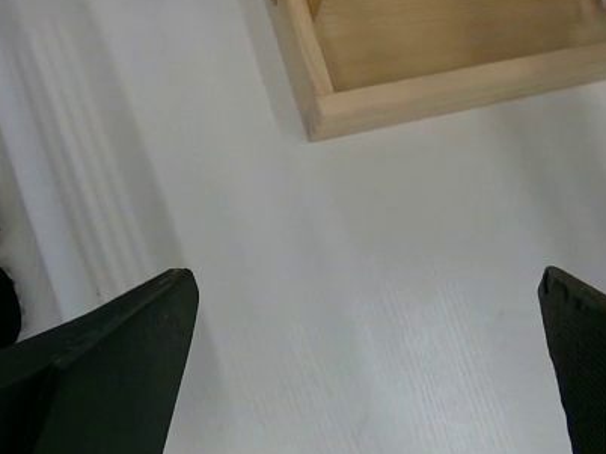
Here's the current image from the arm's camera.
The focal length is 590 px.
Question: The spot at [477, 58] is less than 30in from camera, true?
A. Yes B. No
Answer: A

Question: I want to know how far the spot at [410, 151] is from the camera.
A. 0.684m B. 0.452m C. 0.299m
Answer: B

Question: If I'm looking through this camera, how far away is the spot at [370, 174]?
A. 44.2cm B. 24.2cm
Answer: A

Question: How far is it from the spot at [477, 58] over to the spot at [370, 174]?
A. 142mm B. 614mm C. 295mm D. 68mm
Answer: A

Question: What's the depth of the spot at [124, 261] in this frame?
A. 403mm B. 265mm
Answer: A

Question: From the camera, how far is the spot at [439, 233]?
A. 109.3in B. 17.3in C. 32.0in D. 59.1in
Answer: B

